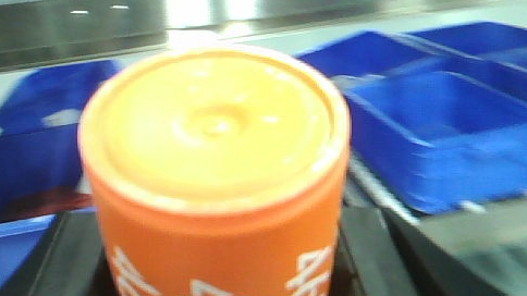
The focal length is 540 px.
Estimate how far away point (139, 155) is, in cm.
8.3
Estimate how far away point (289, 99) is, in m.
0.093
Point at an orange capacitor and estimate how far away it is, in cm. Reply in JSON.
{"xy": [215, 180], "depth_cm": 7.9}
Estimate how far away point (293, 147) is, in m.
0.083
